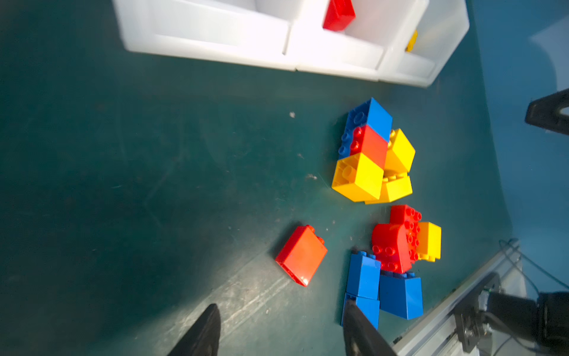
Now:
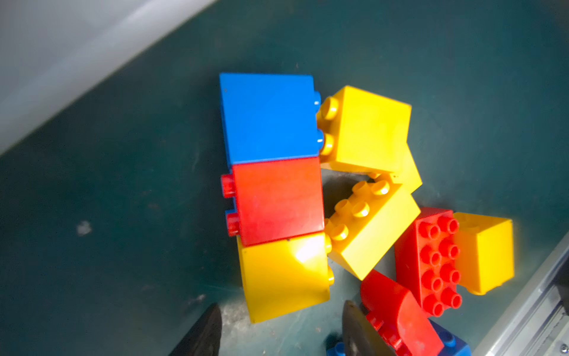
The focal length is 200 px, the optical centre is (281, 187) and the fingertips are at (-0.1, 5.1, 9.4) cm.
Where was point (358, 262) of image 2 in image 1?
[390, 193]
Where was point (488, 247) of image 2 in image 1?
[432, 232]
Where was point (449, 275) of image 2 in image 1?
[414, 240]
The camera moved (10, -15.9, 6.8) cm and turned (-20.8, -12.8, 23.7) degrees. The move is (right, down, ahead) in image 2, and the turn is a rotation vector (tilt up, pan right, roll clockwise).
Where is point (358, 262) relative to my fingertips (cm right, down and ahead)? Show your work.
Same point in image 1: (390, 193)
Lens distortion: small
Without the rotation = (390, 193) rotated by (20.8, 12.8, -23.7) degrees = (447, 43)
Shift in y = 43 - 262 = -219 px
Pixels from centre = 43 - 187 = -144 px
Depth = (focal length * move down - pixels from centre * move ahead) / shift = (200 * (-15.9) - (-144) * 6.8) / (-219) = (-3180 - (-979.2)) / (-219) = -2200.8 / (-219) = 10.0 cm
Right of the camera ≈ 3.9 cm
Down from the camera ≈ 3.5 cm
From the fingertips = (right, down, depth) - fingertips = (3.9, 3.5, 10.0) - (-0.1, 5.1, 9.4) = (4.0, -1.6, 0.6) cm
Between the fingers? maybe
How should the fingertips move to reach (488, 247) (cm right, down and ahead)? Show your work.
Same point in image 1: (432, 232)
Lens distortion: small
Without the rotation = (432, 232) rotated by (20.8, 12.8, -23.7) degrees = (519, 67)
Shift in y = 67 - 247 = -180 px
Pixels from centre = 67 - 187 = -120 px
Depth = (focal length * move down - pixels from centre * move ahead) / shift = (200 * (-15.9) - (-120) * 6.8) / (-180) = (-3180 - (-816)) / (-180) = -2364 / (-180) = 13.1 cm
Right of the camera ≈ 13.7 cm
Down from the camera ≈ 3.6 cm
From the fingertips = (right, down, depth) - fingertips = (13.7, 3.6, 13.1) - (-0.1, 5.1, 9.4) = (13.8, -1.5, 3.7) cm
Between the fingers? no
